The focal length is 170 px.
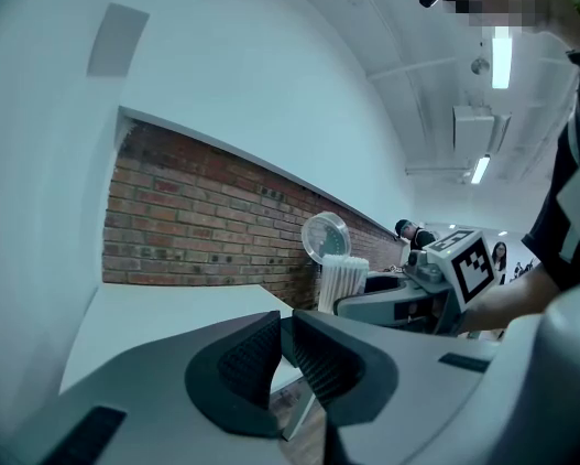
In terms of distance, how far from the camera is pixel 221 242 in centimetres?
80.4

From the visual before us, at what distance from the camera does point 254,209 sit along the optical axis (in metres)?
0.913

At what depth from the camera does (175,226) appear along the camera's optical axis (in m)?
0.641

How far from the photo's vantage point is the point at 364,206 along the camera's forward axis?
63.02 inches

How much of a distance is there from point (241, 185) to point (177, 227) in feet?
1.249

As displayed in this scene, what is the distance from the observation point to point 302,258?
123.9 cm

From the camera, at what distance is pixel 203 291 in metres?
0.710

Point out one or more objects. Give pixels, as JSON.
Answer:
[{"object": "clear lid", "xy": [324, 239]}]

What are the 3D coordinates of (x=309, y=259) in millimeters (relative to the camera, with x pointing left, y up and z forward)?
(-158, -214, 1309)

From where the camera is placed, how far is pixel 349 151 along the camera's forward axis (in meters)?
1.281

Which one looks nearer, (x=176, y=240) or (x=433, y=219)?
(x=176, y=240)

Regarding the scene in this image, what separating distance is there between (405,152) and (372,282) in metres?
3.830

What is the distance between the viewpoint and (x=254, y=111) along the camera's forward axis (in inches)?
26.11

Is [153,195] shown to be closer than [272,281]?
Yes

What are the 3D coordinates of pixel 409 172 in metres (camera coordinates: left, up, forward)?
(-2.595, 1.279, 3.062)

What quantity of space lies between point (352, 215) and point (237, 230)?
1299 mm

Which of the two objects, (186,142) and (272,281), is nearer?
(186,142)

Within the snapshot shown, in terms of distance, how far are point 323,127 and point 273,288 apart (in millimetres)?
1140
